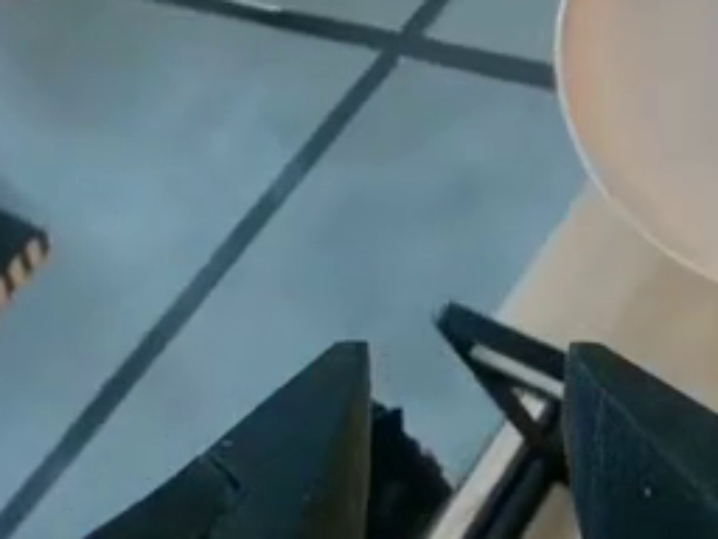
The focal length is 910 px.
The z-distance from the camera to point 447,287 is 1.75 meters.
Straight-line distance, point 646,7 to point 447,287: 1.43 meters.
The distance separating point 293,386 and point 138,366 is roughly 1.99 meters.
